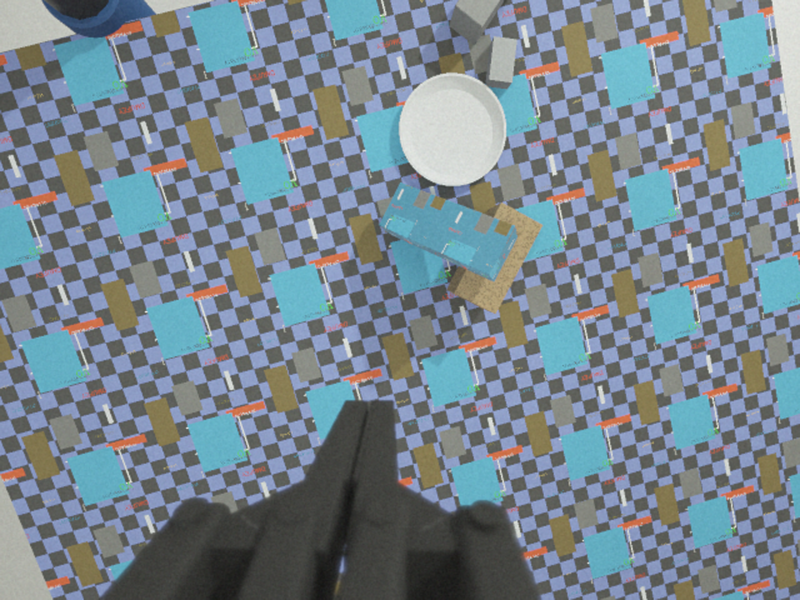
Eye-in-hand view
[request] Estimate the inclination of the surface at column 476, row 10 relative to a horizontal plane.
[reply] 0 degrees
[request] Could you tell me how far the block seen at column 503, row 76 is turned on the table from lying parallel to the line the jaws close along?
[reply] 84 degrees
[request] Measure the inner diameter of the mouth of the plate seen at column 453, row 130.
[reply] 13 cm
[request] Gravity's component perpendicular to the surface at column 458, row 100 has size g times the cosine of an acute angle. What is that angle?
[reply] 0 degrees
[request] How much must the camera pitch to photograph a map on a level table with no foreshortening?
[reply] 6 degrees
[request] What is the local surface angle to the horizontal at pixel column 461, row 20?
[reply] 89 degrees
